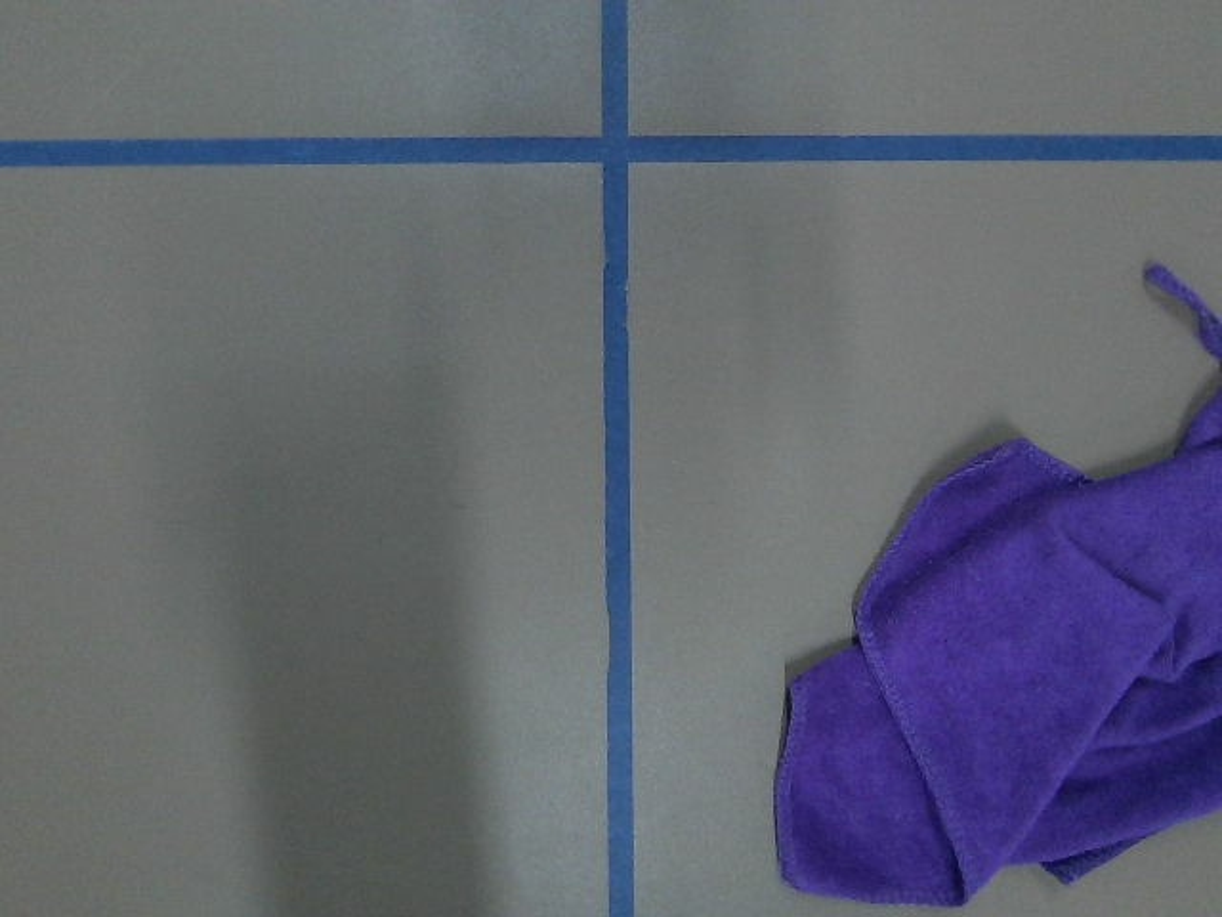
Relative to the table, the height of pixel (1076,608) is 1.5cm.
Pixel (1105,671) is 1.6cm above the table.
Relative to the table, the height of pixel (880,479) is 0.0cm.
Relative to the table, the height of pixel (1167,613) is 2.2cm.
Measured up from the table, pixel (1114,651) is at 1.7cm.
